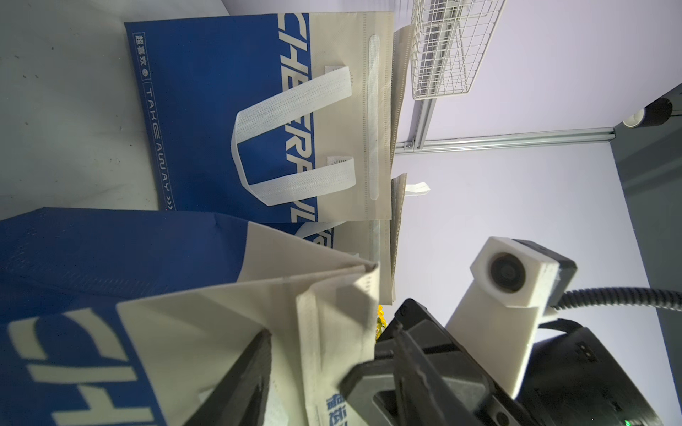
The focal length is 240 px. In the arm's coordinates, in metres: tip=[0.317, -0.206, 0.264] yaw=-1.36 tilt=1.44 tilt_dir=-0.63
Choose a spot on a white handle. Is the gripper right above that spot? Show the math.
White handle: pixel (273, 113)
Spot straight below the gripper: (316, 344)
Error right in the picture ≈ 0.085 m (measured parallel to the ground, though from here the point appears left of the landing spot)
Error up in the picture ≈ 0.169 m
Picture right, in the arm's axes = (cos(yaw), sin(yaw)) = (cos(-1.36), sin(-1.36)) = (0.209, -0.978)
Picture up, in the arm's axes = (-sin(yaw), cos(yaw)) = (0.978, 0.209)
Move = error right · picture right + error up · picture up = 0.085 · (0.209, -0.978) + 0.169 · (0.978, 0.209) = (0.183, -0.048) m
Goal = tip + move = (0.317, -0.206) + (0.183, -0.048) = (0.500, -0.254) m
Distance to move = √(0.183² + (-0.048)²) = 0.189 m
Lined up (within 0.02 m)? 0.189 ≥ 0.02, so no
